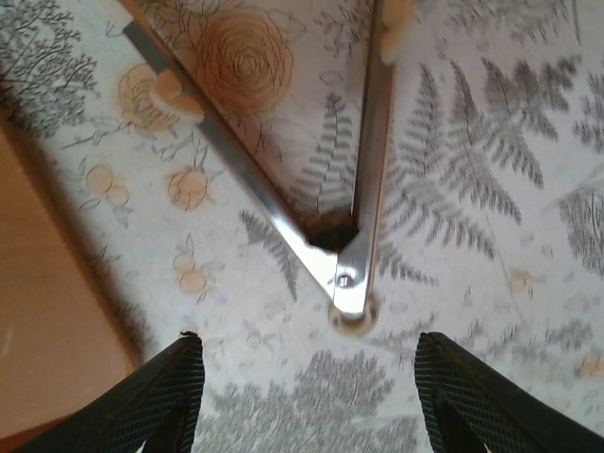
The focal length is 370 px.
Query: Follow the gripper's pointing line: does it get within 4 centimetres of the flowery table cover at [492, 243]?
Result: no
Query: Tell me the distance from the viewpoint to the flowery table cover. Answer in centimeters. No need to be exact. Number only.
Result: 17
